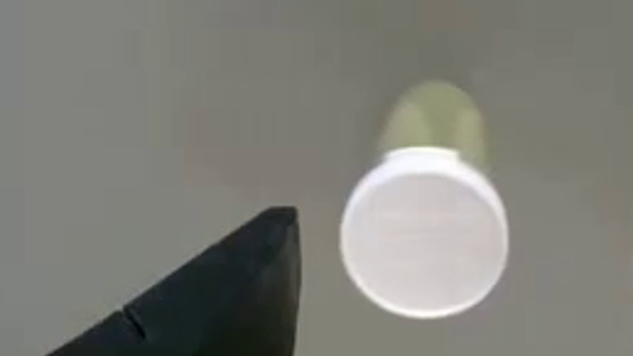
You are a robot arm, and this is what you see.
The spot at [479, 232] appears at a camera distance of 11.1 centimetres.
Measured point to point, the spot at [567, 254] and the spot at [219, 160] are 7.9 centimetres apart.
From the lens, the spot at [219, 160] is about 18.1 centimetres away.
Measured from the camera, the farther of the spot at [23, 293] and the spot at [567, 254] is the spot at [23, 293].
